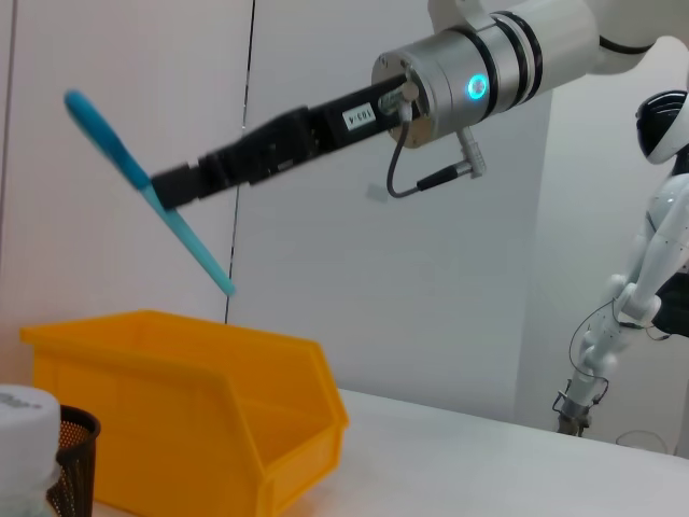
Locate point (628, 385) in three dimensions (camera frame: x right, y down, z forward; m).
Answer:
(0.938, 0.400, 2.139)

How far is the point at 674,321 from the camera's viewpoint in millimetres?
1882

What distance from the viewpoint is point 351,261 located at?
34.83 inches

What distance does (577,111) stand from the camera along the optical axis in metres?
2.238

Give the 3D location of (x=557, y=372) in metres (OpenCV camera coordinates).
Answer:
(0.756, 0.382, 2.274)

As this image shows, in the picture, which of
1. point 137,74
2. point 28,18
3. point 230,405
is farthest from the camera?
point 137,74

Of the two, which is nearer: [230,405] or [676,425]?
[230,405]

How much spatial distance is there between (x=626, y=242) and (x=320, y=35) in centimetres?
164.6

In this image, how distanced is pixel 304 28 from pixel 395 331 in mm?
427

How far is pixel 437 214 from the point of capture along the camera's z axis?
0.850 meters

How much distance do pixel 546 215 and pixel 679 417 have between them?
767 millimetres

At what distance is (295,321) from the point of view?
911 mm

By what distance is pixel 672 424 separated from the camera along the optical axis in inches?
82.09

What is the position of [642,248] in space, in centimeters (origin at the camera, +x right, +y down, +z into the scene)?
(92.4, -4.0, 201.0)

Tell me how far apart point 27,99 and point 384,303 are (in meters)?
0.495

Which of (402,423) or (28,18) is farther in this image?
(402,423)

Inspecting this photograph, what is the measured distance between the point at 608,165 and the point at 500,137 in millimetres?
1553

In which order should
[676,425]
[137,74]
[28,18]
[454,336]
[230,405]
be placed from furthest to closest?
1. [676,425]
2. [454,336]
3. [137,74]
4. [28,18]
5. [230,405]

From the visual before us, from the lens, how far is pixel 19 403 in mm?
163

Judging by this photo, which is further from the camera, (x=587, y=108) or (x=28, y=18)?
(x=587, y=108)

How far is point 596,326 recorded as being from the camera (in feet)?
6.370

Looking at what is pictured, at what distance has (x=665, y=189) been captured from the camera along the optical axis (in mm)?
1895

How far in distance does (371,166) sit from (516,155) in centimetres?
18.4
